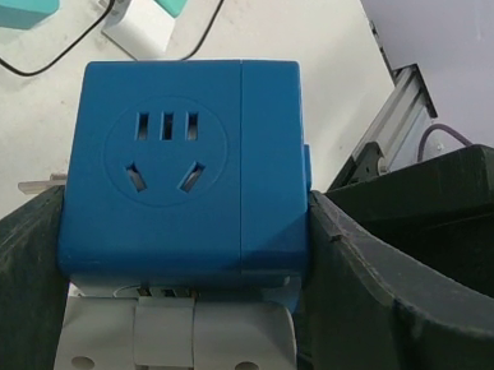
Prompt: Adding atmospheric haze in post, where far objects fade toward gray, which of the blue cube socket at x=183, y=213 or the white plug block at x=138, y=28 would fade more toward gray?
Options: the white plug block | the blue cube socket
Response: the white plug block

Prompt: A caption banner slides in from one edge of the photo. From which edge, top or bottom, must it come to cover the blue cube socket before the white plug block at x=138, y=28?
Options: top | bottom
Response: bottom

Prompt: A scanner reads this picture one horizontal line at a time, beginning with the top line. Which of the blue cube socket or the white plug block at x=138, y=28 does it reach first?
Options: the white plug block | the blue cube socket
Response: the white plug block

